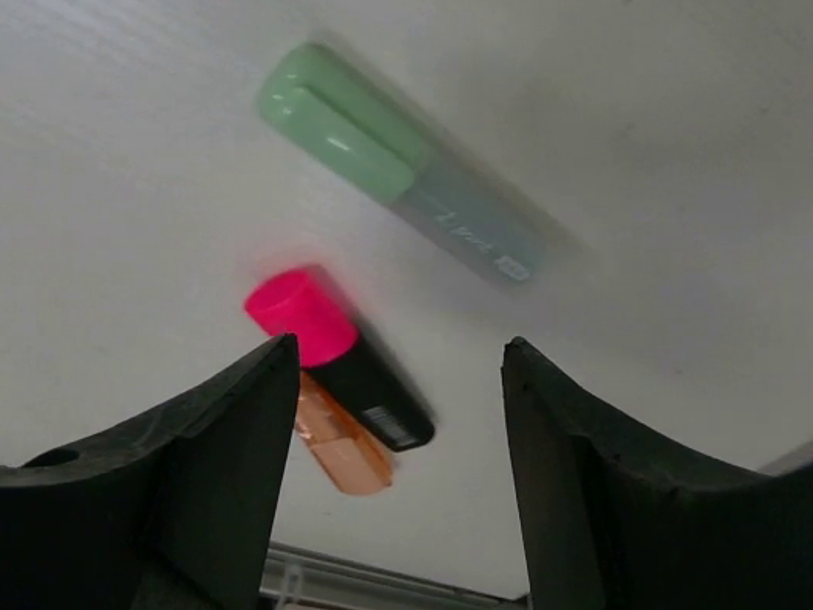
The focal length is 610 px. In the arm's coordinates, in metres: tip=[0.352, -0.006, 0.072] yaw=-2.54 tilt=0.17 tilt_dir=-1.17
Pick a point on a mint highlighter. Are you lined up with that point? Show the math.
Mint highlighter: pixel (317, 101)
Where the gripper would land: (399, 218)
Gap right in the picture ≈ -0.020 m
Gap up in the picture ≈ 0.043 m
Picture right, in the arm's axes = (cos(yaw), sin(yaw)) = (cos(-2.54), sin(-2.54)) = (-0.824, -0.566)
Picture up, in the arm's axes = (-sin(yaw), cos(yaw)) = (0.566, -0.824)
Move = gap right × picture right + gap up × picture up = -0.020 × (-0.824, -0.566) + 0.043 × (0.566, -0.824) = (0.041, -0.024) m
New position = tip + move = (0.352, -0.006) + (0.041, -0.024) = (0.393, -0.030) m
Distance to move = √(0.041² + (-0.024)²) = 0.048 m
Lined up (within 0.02 m)? 0.048 ≥ 0.02, so no
